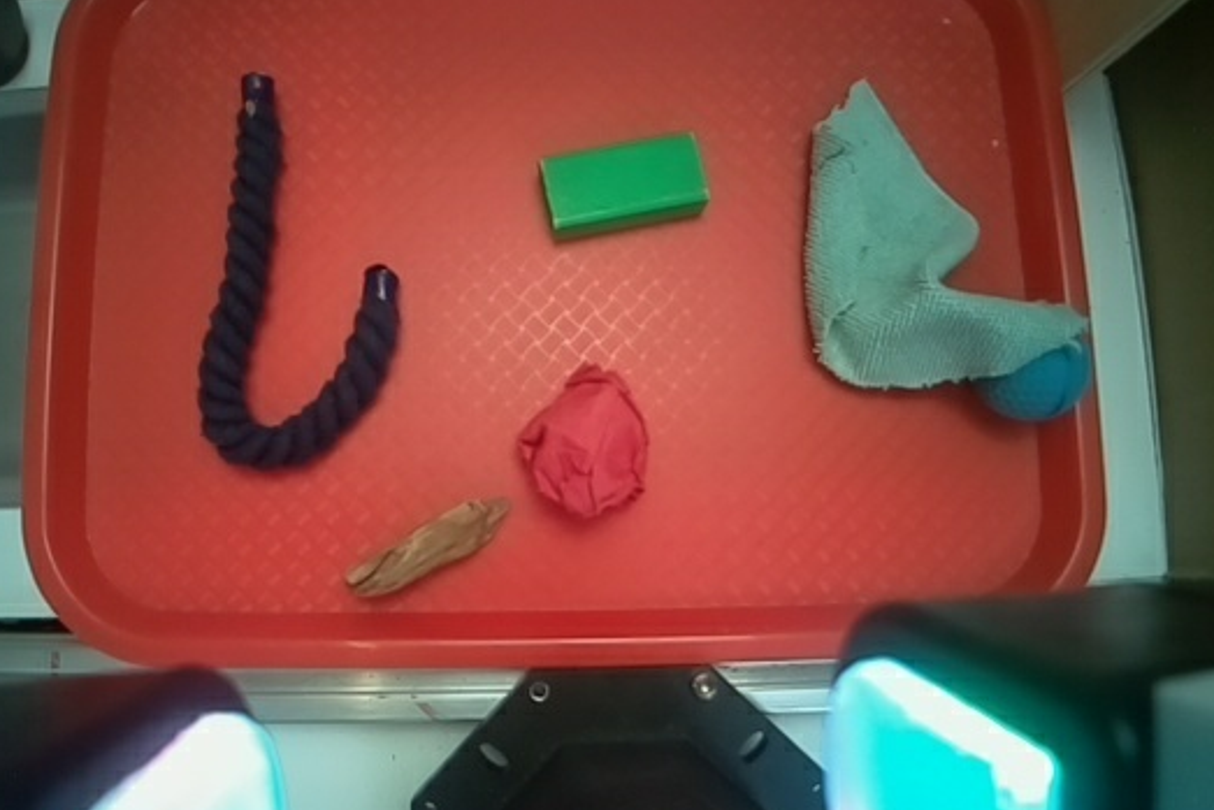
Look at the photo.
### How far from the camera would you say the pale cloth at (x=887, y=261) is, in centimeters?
about 29.0 centimeters

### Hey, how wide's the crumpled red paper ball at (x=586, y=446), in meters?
about 0.046 meters

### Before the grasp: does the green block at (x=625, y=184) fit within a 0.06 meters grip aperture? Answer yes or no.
yes

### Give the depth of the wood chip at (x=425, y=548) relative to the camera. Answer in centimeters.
about 27.4 centimeters

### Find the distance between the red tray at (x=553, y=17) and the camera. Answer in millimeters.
about 312 millimeters

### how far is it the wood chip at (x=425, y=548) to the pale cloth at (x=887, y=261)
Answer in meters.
about 0.205 meters

